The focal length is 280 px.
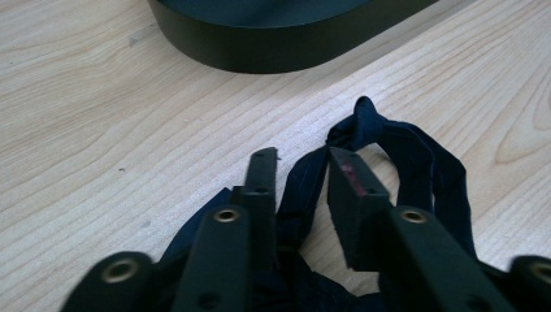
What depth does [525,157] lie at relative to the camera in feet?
0.42

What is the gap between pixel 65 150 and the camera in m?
0.14

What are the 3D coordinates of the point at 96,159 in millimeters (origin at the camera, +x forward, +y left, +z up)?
(135, 86, -1)

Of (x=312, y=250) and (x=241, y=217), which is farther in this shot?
(x=312, y=250)

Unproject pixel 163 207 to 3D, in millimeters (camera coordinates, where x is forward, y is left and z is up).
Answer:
(123, 49, -22)

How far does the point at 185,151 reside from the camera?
5.34 inches

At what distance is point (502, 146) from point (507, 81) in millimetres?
43

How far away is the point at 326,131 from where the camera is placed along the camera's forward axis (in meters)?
0.14

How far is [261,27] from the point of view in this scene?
0.13 m

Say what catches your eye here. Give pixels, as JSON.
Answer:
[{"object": "dark navy fabric band", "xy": [416, 161]}]

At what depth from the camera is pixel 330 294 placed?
0.09m

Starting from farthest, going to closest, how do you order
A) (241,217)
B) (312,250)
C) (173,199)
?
1. (173,199)
2. (312,250)
3. (241,217)

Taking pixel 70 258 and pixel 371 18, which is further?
pixel 371 18

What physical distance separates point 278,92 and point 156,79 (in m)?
0.07

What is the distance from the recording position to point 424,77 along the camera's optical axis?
15.3 centimetres

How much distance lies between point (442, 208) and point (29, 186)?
0.18 metres

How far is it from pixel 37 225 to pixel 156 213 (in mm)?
52

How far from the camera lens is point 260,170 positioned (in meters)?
0.09
